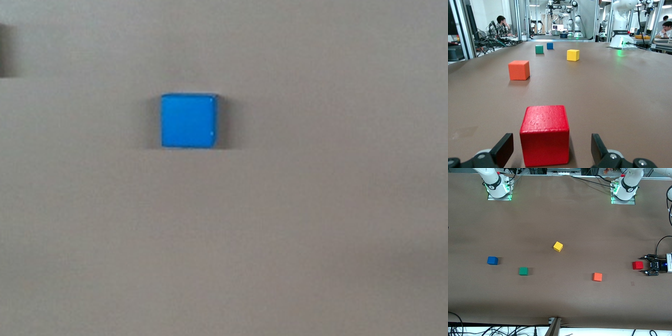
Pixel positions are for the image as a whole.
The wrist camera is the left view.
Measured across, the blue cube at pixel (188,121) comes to 0.055 meters.
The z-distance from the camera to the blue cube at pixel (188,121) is 0.534 meters.
